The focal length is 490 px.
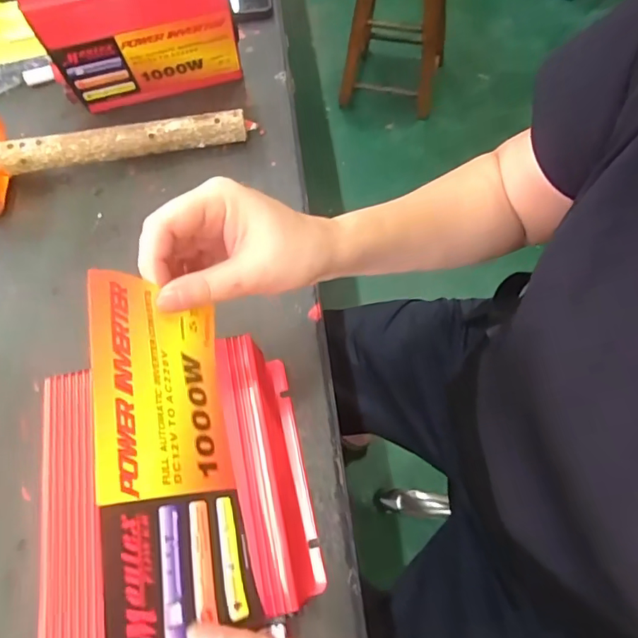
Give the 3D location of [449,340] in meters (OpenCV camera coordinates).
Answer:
(0.146, 0.024, 0.549)

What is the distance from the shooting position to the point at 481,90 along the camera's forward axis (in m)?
1.420

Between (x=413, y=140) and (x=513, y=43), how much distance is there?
477 millimetres

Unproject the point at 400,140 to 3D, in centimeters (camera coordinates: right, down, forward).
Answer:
(23.9, -52.1, 140.4)

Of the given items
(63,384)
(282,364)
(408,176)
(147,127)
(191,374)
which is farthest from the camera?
(408,176)

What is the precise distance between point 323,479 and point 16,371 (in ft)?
0.877

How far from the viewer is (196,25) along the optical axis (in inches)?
17.55

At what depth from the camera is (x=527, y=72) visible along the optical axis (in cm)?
142.7

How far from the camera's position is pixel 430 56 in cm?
138.9

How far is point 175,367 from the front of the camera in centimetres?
25.7

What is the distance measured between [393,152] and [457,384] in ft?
3.395

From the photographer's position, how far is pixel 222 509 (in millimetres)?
249

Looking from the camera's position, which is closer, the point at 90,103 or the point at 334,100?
the point at 90,103

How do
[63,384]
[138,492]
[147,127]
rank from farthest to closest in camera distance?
1. [147,127]
2. [63,384]
3. [138,492]

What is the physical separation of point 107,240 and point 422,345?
35.0 cm

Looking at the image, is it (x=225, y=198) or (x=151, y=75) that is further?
(x=151, y=75)

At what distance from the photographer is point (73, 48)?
43.0cm

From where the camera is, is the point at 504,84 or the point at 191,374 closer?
the point at 191,374

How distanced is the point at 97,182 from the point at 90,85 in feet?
0.314

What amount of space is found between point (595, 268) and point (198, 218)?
20.9 centimetres

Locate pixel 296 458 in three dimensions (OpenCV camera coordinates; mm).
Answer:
(-17, 104, 376)

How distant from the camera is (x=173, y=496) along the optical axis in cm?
22.6

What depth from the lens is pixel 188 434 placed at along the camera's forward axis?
0.813 feet
